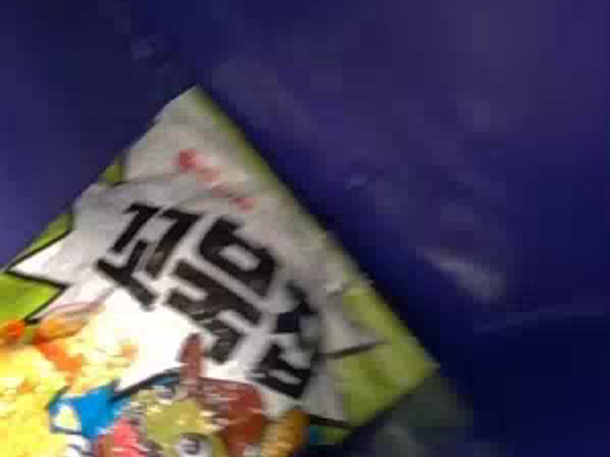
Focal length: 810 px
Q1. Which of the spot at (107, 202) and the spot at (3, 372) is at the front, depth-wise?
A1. The spot at (3, 372)

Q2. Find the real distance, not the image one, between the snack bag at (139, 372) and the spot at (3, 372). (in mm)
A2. 52 millimetres

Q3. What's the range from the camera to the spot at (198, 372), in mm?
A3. 321 millimetres

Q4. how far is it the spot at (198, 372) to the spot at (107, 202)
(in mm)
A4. 85 millimetres

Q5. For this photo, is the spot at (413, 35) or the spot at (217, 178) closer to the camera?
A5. The spot at (413, 35)

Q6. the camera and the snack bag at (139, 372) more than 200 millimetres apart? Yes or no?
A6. Yes

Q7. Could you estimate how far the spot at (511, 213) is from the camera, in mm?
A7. 299 millimetres

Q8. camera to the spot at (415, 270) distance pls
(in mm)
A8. 368 millimetres

